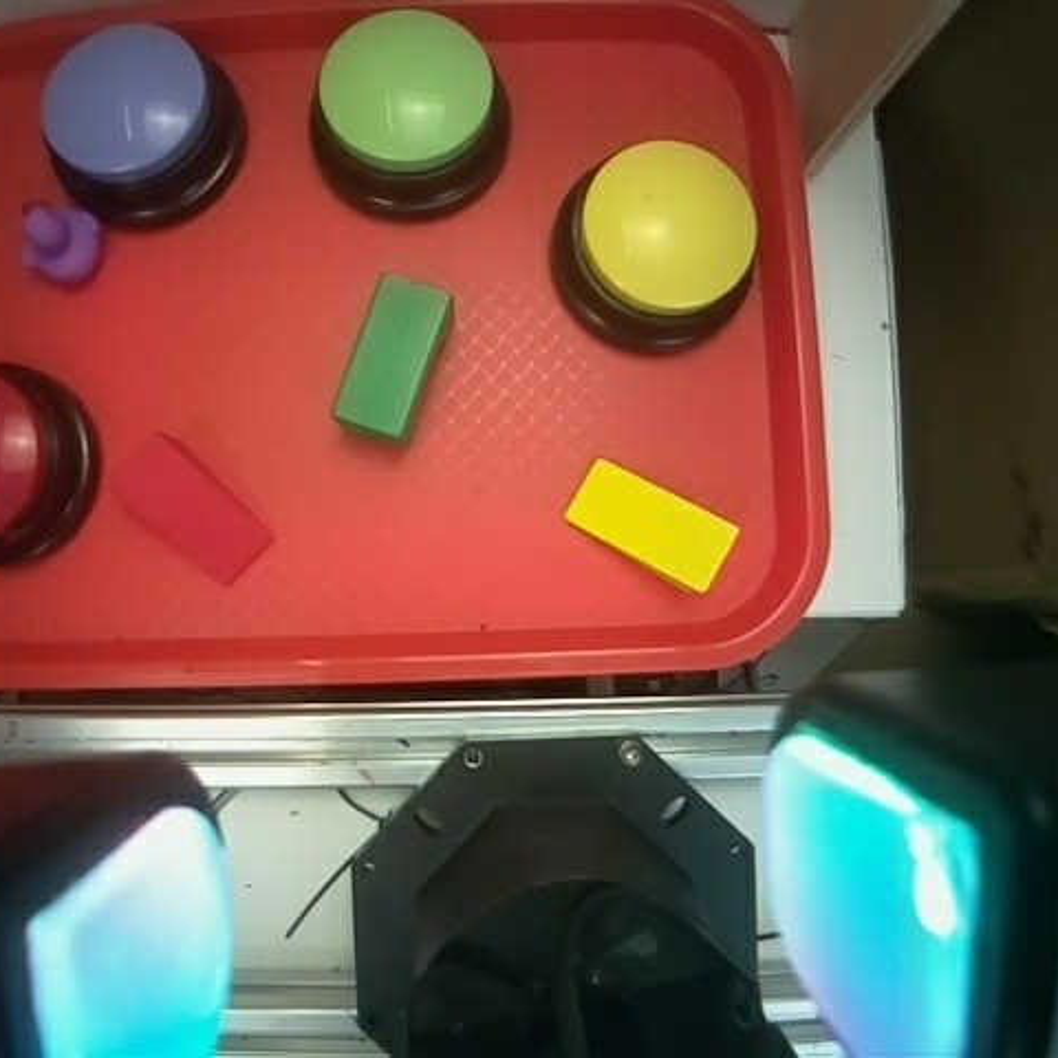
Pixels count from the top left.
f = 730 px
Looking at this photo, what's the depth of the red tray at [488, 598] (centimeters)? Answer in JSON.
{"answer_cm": 30.6}
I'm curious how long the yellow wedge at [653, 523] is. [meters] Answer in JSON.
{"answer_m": 0.065}
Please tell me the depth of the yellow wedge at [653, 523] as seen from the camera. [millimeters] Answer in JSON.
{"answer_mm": 296}
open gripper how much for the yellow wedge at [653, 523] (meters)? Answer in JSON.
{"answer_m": 0.031}
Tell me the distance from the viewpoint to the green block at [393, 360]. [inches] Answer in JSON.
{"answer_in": 11.1}
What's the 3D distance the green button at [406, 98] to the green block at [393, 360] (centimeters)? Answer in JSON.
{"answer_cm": 10.6}
